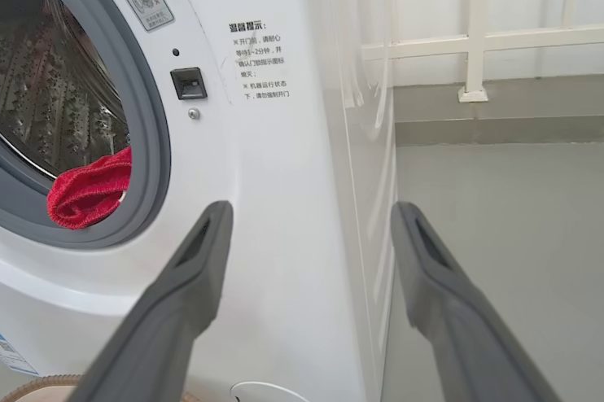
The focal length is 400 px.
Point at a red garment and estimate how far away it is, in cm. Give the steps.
Position in the image: (88, 188)
Opposite edges: (83, 166), (104, 217)
Span in the image = sqrt((104 - 83)^2 + (217 - 166)^2) = 55 px
Physical span: about 5.3 cm
Distance from the camera = focal length * physical span / span in the image = 400 * 5.3 / 55 = 38.5 cm
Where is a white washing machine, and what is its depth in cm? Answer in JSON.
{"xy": [15, 66], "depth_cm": 54.4}
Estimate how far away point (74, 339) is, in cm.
47.0
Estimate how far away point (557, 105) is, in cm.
90.0
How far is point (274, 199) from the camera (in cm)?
27.8
